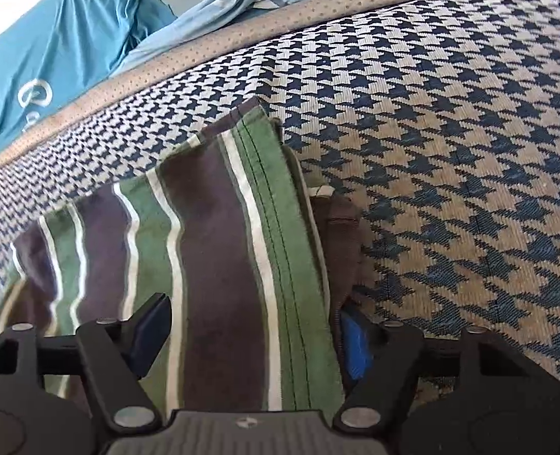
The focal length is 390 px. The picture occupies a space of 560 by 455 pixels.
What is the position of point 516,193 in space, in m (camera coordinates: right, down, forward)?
(0.117, -0.015, 0.164)

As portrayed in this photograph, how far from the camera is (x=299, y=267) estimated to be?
151 mm

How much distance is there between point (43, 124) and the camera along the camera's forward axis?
464mm

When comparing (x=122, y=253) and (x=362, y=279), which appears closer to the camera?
(x=362, y=279)

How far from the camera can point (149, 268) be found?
0.196 metres

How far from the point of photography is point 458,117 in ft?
0.675

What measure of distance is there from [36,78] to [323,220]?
49.7 centimetres

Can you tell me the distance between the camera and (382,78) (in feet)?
0.820

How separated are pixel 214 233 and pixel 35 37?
1.505ft

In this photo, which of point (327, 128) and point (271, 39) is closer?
point (327, 128)

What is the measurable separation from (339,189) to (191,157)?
84mm

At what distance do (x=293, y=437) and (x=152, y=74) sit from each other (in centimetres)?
42.4

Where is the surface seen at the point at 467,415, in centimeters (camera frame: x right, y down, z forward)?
(3.2, 3.2, 5.5)

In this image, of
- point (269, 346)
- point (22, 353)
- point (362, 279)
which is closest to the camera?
point (22, 353)

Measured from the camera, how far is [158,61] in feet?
1.289

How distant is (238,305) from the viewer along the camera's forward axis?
15.9cm

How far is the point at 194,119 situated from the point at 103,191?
0.382 feet

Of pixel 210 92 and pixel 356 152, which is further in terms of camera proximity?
pixel 210 92

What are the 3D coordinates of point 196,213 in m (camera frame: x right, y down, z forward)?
(-0.043, -0.007, 0.199)

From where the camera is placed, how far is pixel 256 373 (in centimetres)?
13.8

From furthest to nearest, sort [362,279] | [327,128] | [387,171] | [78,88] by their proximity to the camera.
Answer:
[78,88]
[327,128]
[387,171]
[362,279]

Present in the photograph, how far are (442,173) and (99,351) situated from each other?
0.179 metres

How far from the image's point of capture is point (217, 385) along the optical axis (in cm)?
14.3
